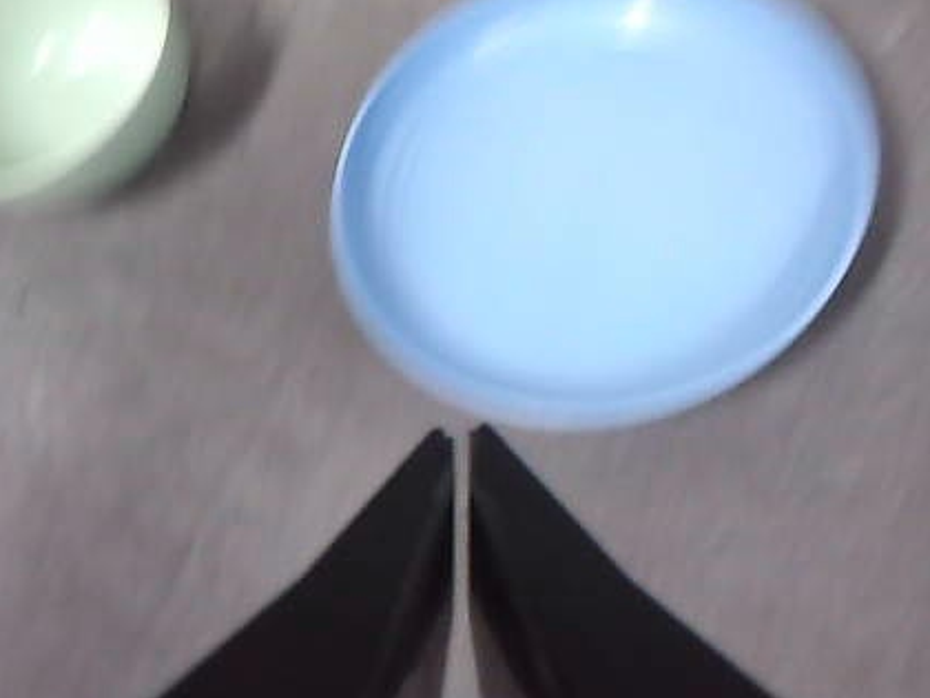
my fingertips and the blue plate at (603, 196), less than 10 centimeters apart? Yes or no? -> no
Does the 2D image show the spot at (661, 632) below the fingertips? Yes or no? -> Yes.
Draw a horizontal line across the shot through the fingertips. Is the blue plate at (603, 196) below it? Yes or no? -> No.
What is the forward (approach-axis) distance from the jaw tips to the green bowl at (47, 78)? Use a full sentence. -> Ignoring sideways offset, the green bowl at (47, 78) is ahead of the fingertips along the gripper's pointing direction by 39.3 centimeters.
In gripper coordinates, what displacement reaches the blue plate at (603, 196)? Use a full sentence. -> Using the gripper's own axes, the move from the fingertips to the blue plate at (603, 196) is 5.8 centimeters to the right, 6.1 centimeters down and 26.4 centimeters forward.
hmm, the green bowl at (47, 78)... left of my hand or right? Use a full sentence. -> In the photo, the green bowl at (47, 78) is found to the left of the gripper.
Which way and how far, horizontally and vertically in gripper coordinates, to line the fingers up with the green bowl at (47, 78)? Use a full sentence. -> To line the gripper up with the green bowl at (47, 78) in its own frame, it should move 20.6 centimeters to the left and 4.4 centimeters down.
